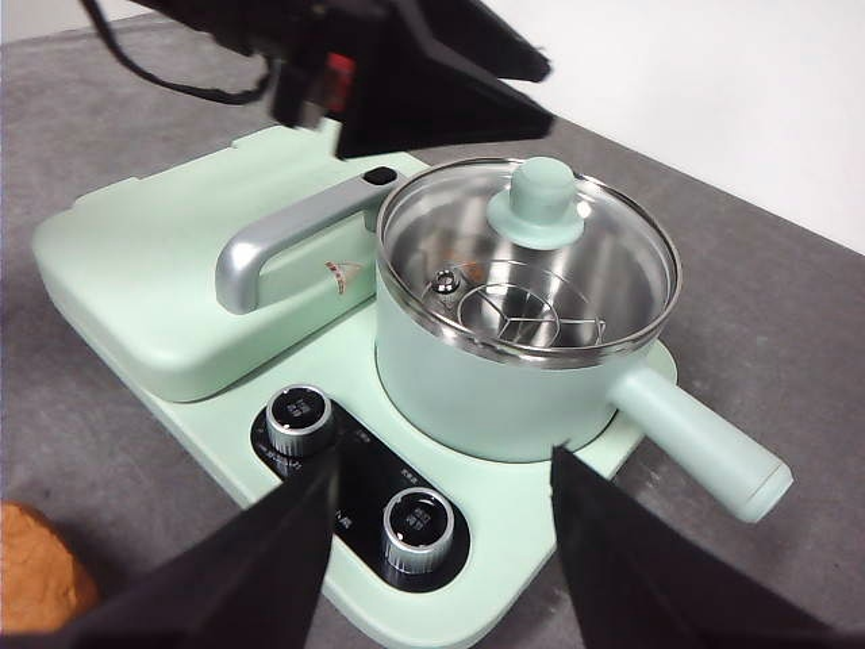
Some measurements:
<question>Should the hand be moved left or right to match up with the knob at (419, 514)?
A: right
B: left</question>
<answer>B</answer>
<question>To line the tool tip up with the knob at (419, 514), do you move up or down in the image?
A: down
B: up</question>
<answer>A</answer>
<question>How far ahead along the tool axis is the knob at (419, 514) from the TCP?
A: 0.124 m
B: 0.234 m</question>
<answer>A</answer>
